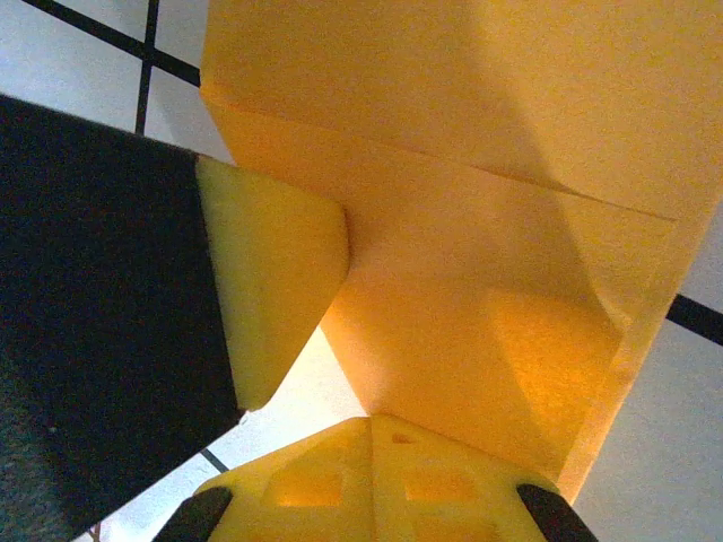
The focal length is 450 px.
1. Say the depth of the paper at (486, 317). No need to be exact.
3 inches
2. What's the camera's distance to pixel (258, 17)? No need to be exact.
4 inches
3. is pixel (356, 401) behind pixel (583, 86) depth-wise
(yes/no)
yes
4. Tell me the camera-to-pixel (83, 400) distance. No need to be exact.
2 inches
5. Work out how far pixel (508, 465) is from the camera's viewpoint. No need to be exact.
3 inches
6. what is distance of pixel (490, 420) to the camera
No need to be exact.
3 inches
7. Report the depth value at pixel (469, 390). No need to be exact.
3 inches
